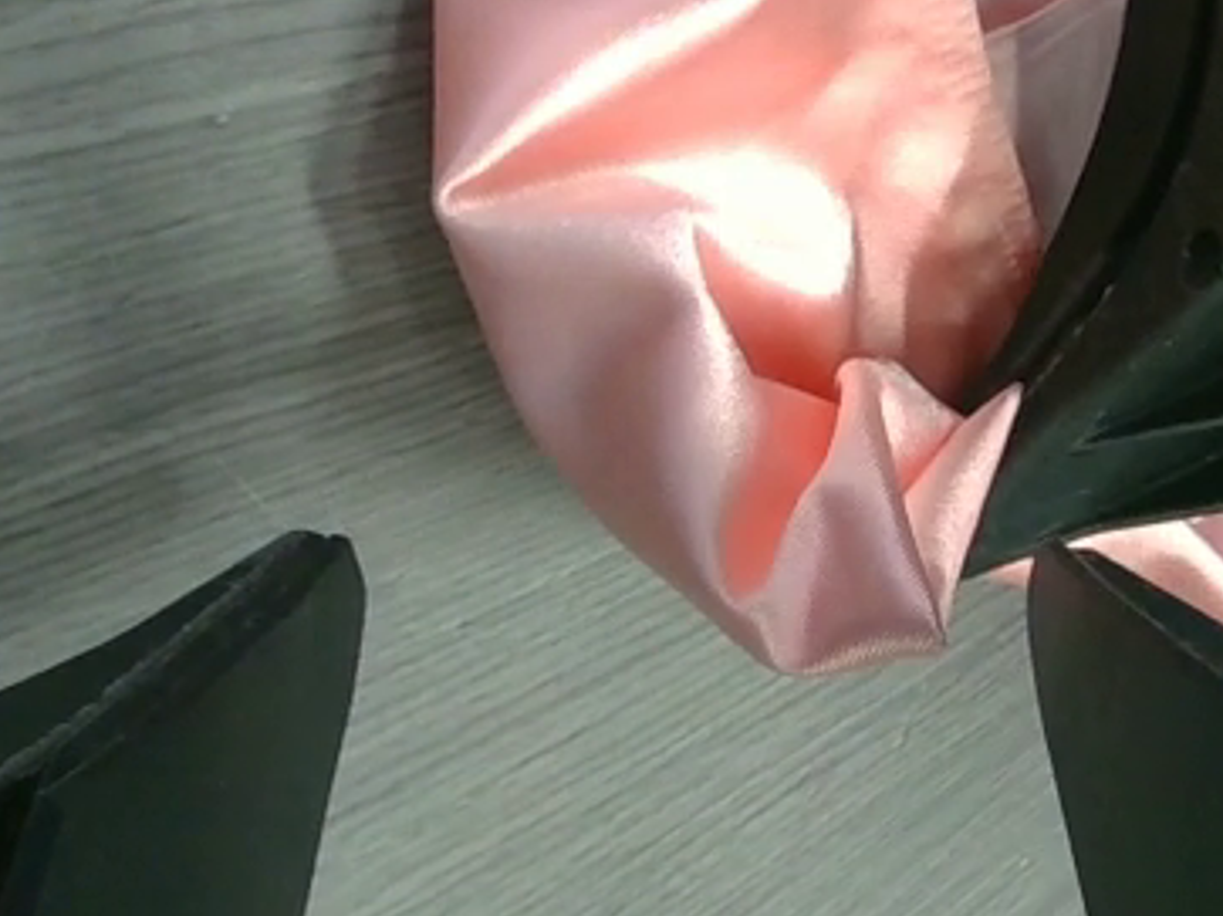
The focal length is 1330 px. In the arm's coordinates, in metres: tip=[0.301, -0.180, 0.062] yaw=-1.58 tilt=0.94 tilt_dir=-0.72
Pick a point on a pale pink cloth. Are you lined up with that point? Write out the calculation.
Pale pink cloth: at (738, 140)
Spot straight below the gripper: (457, 481)
Offset right in the picture ~ 0.046 m
Offset up in the picture ~ 0.046 m
Picture right, in the arm's axes = (cos(yaw), sin(yaw)) = (cos(-1.58), sin(-1.58)) = (-0.009, -1.000)
Picture up, in the arm's axes = (-sin(yaw), cos(yaw)) = (1.000, -0.009)
Move = offset right * picture right + offset up * picture up = 0.046 * (-0.009, -1.000) + 0.046 * (1.000, -0.009) = (0.046, -0.046) m
Goal = tip + move = (0.301, -0.180) + (0.046, -0.046) = (0.347, -0.226) m
Length of the move = sqrt(0.046**2 + (-0.046)**2) = 0.065 m
Lined up (within 0.02 m)? 0.065 >= 0.02, so no
